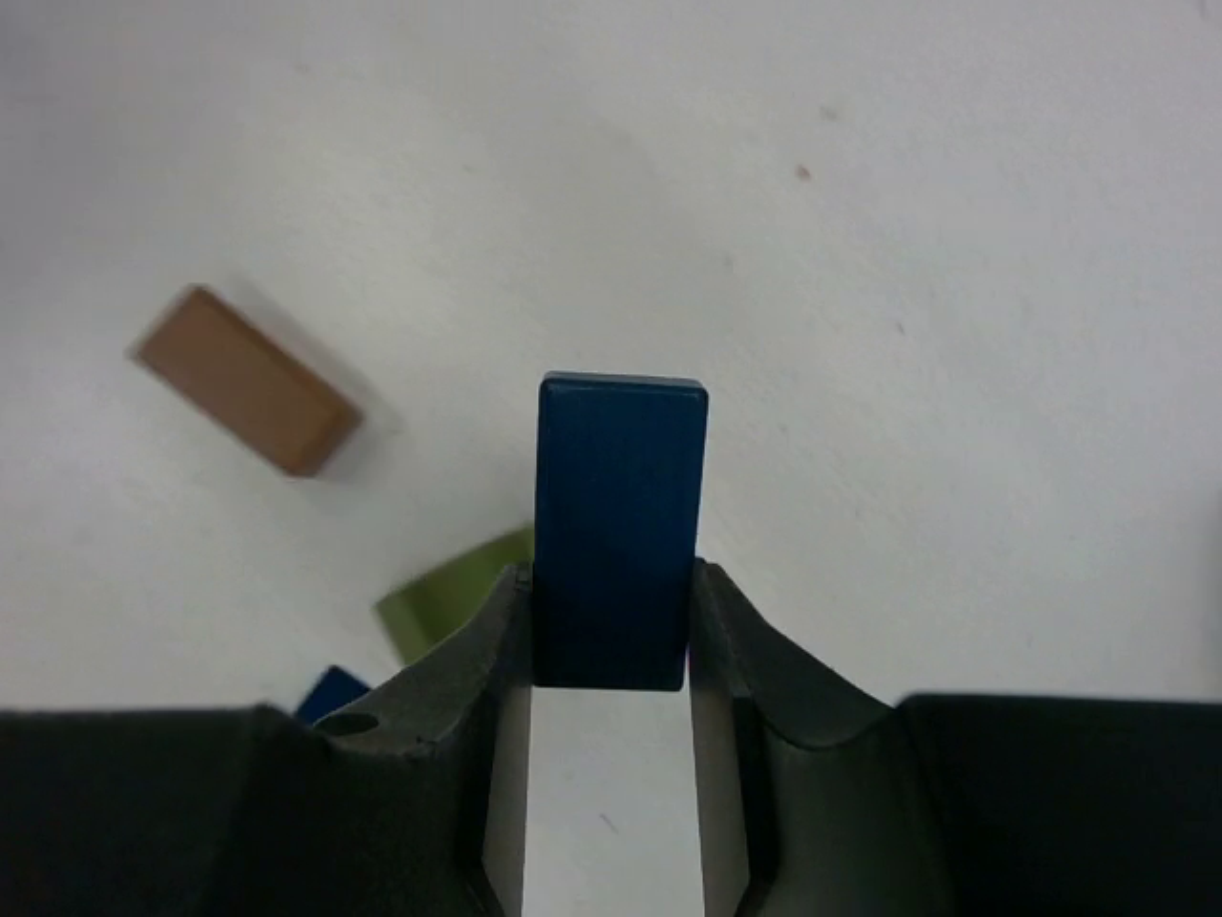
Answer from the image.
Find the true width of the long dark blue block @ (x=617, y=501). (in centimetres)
about 2.8 centimetres
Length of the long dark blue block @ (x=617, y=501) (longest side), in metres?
about 0.055 metres
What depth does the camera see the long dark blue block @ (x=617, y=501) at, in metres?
about 0.126 metres
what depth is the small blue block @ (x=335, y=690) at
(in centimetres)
about 24.7 centimetres
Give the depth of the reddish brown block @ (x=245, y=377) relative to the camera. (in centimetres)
about 22.3 centimetres
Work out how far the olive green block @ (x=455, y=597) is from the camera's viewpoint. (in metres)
about 0.252 metres
